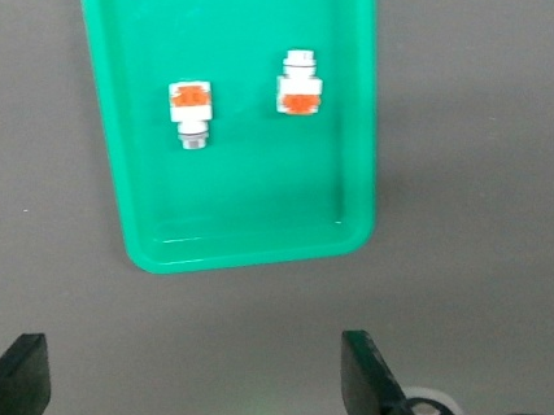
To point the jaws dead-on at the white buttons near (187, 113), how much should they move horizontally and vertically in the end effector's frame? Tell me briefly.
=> Move 3.0 centimeters left and 9.3 centimeters up.
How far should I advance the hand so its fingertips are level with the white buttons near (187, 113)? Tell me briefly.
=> That'd be 33.1 centimeters.
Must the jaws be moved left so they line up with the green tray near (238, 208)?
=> No
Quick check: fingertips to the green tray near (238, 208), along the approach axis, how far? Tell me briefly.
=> Approximately 38.8 centimeters.
